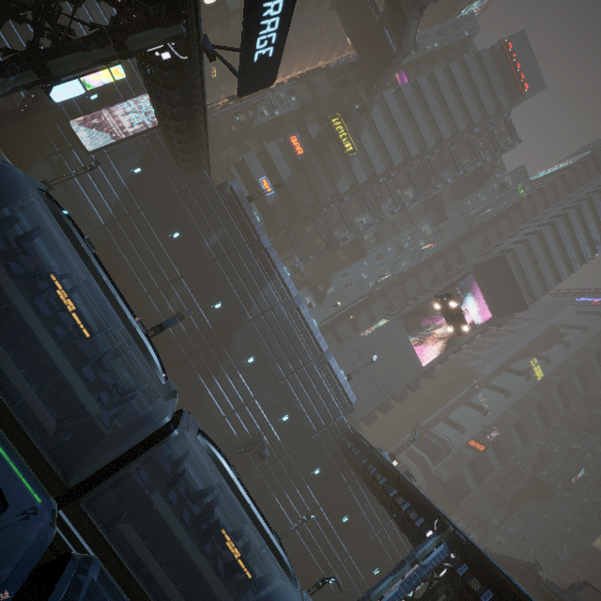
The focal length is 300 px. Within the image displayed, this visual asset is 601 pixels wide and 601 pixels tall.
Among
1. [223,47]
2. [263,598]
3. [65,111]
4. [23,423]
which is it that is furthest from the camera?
[65,111]

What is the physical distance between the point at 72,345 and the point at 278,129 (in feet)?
127

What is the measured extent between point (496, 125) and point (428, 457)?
5727 cm

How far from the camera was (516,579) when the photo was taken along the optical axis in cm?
3322

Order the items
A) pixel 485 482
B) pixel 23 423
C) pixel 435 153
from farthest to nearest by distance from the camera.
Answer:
pixel 485 482 → pixel 435 153 → pixel 23 423

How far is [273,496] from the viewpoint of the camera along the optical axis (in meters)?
26.5

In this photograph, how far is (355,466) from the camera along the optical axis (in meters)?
24.8

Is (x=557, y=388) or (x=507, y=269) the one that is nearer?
(x=507, y=269)

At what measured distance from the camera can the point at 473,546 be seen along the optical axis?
14.8 meters

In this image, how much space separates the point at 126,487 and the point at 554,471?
3038 inches

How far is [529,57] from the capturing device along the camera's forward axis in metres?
46.2

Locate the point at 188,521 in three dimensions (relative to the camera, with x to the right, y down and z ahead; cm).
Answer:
(-328, 647, 879)

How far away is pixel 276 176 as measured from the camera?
3650 centimetres

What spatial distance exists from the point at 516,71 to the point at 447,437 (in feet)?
197

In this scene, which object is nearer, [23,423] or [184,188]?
[23,423]

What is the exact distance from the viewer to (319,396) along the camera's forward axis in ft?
90.4

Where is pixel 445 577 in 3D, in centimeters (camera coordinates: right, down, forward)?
(740, 1411, 1533)

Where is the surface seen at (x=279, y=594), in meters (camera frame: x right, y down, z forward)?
(-0.78, 10.81, 11.04)

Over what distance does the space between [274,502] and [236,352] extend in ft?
45.3

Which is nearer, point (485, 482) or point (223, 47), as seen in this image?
point (223, 47)

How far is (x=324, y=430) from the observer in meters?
27.7

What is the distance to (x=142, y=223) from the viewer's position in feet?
77.6

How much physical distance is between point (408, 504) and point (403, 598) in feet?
15.3
